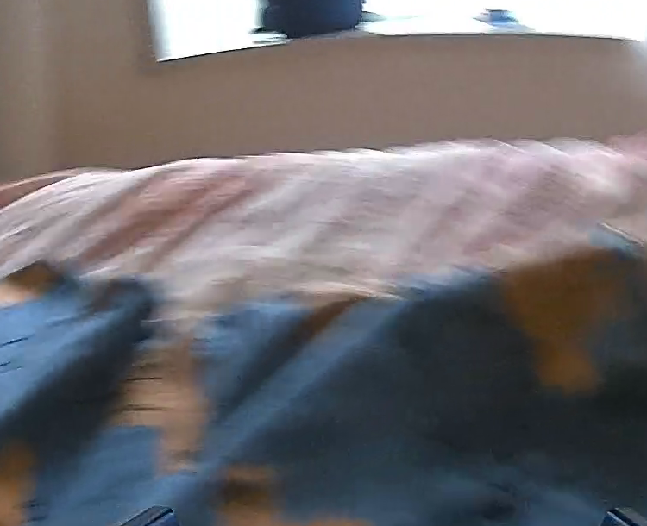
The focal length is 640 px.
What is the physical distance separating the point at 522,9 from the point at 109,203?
1.873 meters

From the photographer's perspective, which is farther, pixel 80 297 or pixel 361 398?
pixel 80 297

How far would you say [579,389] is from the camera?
0.212 meters

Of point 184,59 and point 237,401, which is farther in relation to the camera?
point 184,59

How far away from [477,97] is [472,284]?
59.73 inches

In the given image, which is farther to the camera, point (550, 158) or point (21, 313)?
point (550, 158)

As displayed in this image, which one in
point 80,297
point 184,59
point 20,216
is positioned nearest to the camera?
point 80,297

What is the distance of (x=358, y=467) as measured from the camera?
205mm

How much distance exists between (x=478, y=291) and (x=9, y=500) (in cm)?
21.4

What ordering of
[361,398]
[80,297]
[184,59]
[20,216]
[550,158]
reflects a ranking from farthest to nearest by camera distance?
[184,59]
[20,216]
[550,158]
[80,297]
[361,398]

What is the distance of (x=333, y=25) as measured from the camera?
1.836 m

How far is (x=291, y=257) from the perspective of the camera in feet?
1.251

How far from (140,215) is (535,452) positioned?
360mm

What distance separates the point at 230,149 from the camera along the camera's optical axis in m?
1.910

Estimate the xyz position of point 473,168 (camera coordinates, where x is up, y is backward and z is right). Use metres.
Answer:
(0.068, -0.441, 0.103)

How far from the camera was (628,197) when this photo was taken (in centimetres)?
36.7

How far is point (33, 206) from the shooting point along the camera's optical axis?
544 mm

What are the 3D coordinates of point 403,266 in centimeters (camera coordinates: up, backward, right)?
(-0.2, -34.8, 4.3)

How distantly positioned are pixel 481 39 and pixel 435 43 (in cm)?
12.3

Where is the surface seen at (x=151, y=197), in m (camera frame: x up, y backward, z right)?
(0.054, -0.502, -0.137)

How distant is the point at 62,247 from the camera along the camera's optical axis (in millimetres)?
462

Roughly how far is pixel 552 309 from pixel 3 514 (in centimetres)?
23.8

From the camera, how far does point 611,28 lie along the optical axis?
4.925 feet
